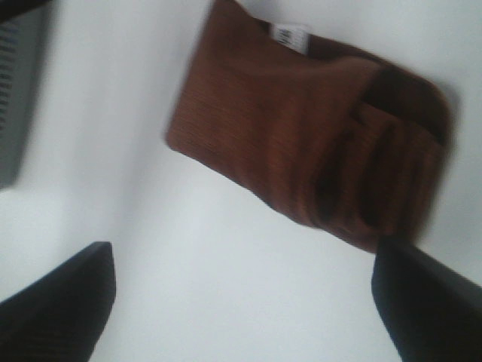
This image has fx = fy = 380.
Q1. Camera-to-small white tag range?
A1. 25.8cm

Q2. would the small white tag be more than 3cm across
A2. No

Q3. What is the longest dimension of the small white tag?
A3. 2.6cm

